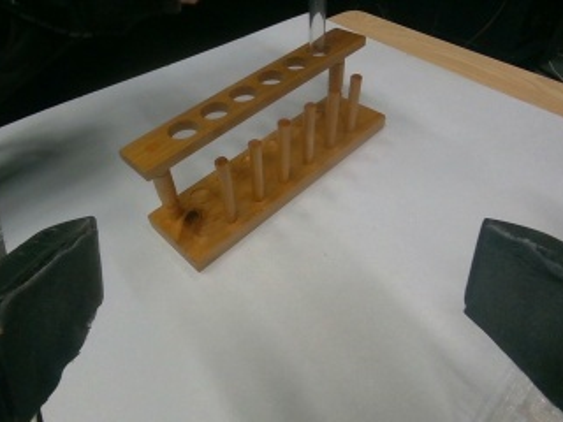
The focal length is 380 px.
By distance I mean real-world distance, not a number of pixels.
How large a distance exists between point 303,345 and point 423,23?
154.2 cm

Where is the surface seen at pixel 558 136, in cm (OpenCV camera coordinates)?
(25.3, -6.9, 37.5)

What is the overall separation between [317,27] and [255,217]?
0.542 ft

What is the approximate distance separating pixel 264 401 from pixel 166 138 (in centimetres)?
18.0

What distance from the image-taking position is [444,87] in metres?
0.443

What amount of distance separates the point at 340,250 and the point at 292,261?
1.46 inches

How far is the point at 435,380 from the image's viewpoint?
229 millimetres

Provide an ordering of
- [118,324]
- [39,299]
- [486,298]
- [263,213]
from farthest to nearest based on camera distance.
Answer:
[263,213] > [118,324] > [486,298] > [39,299]

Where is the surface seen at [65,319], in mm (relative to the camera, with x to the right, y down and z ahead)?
(-41, 21, 69)

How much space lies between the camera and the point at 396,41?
22.39 inches

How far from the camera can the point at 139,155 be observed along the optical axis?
0.248m

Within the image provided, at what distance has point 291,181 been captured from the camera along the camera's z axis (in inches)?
12.86

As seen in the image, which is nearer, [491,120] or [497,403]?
[497,403]

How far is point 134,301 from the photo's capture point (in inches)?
10.57

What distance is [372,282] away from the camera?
10.86 inches

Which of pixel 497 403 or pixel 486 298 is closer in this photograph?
pixel 486 298

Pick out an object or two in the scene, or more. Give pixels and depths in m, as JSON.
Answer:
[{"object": "wooden rack", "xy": [259, 150], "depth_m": 0.273}, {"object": "tube", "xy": [317, 21], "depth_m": 0.315}]

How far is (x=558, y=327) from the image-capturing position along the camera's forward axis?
0.239 feet
